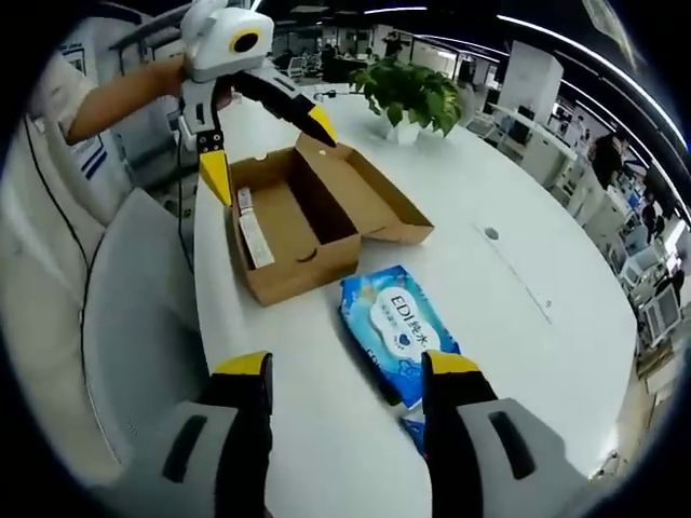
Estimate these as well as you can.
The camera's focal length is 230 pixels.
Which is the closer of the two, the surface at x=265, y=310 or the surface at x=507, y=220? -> The surface at x=265, y=310.
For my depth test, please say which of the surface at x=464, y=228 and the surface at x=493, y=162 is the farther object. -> The surface at x=493, y=162.
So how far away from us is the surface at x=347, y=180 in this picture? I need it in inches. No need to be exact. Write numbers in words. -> Seventeen inches.
